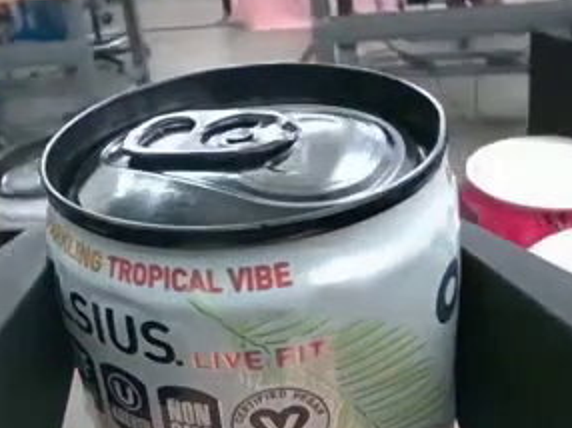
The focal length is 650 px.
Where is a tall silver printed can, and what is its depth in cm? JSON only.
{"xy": [253, 233], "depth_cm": 6.7}
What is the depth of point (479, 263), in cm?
8.5
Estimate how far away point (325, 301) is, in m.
0.069
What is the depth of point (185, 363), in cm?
7.2
